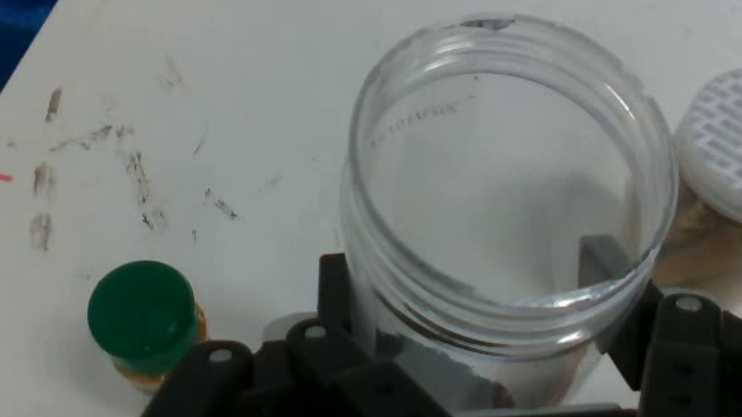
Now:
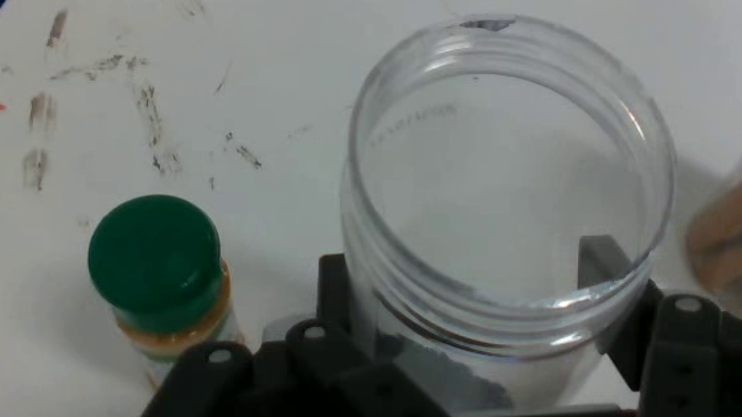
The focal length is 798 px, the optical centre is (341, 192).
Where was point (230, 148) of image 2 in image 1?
[209, 203]
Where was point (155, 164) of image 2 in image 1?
[144, 221]
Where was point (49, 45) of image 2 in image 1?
[48, 120]
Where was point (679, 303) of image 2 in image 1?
on the gripper
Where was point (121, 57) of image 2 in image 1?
[110, 127]
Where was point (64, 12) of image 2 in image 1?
[59, 89]
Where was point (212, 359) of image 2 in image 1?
on the gripper
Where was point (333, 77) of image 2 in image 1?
[298, 134]
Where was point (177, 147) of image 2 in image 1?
[163, 205]
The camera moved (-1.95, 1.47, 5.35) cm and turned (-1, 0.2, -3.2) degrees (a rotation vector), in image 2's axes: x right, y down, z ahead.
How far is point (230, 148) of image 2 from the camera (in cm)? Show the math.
In image 1: (209, 203)
Lens distortion: small
Without the rotation = (209, 203) rotated by (1, -0.2, 3.2) degrees = (206, 182)
Parallax in y = 182 - 148 = 34 px
Pixels from centre = 182 - 192 = -10 px
Depth = (focal length * move down - pixels from centre * move ahead) / parallax = (798 * 1.47 - (-10) * 5.35) / 34 = (1173.06 - (-53.5)) / 34 = 1226.56 / 34 = 36.1 cm
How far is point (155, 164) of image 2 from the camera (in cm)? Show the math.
In image 1: (144, 221)
Lens distortion: small
Without the rotation = (144, 221) rotated by (1, -0.2, 3.2) degrees = (140, 196)
Parallax in y = 196 - 164 = 32 px
Pixels from centre = 196 - 192 = 4 px
Depth = (focal length * move down - pixels from centre * move ahead) / parallax = (798 * 1.47 - 4 * 5.35) / 32 = (1173.06 - 21.4) / 32 = 1151.66 / 32 = 36.0 cm
